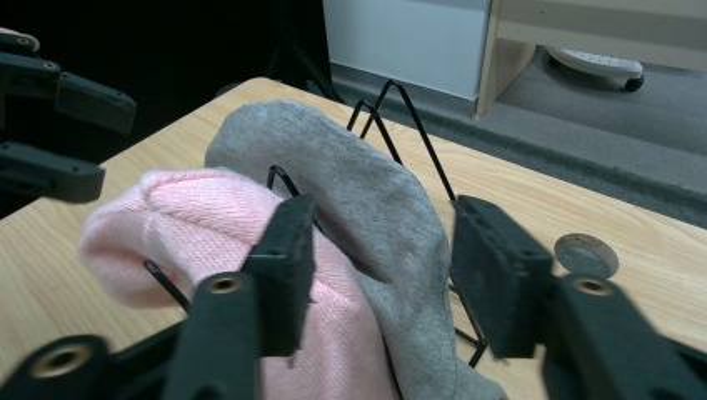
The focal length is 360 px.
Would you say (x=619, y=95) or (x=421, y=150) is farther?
(x=619, y=95)

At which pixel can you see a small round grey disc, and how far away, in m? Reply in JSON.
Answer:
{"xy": [586, 254], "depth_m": 0.321}

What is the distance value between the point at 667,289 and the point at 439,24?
1244 millimetres

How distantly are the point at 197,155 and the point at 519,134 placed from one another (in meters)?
1.218

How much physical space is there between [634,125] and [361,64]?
1.095 m

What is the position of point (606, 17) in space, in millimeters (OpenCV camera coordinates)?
(721, -519, 1023)

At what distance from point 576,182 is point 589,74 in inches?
28.66

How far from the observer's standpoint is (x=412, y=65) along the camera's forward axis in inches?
58.58

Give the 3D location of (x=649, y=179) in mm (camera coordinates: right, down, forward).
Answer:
(931, -64, 1129)

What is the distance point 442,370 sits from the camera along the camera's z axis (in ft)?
0.512

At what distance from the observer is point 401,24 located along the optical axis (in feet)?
4.567

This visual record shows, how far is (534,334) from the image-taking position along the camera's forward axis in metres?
0.073

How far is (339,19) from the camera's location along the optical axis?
1543mm

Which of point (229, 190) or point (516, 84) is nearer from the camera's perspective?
point (229, 190)

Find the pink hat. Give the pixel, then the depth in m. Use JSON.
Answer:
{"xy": [190, 225], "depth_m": 0.128}

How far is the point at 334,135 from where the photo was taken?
16.3 cm

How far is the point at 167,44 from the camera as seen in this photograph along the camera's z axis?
1322 mm

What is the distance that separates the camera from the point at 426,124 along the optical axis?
1.471 meters

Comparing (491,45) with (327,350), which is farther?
(491,45)
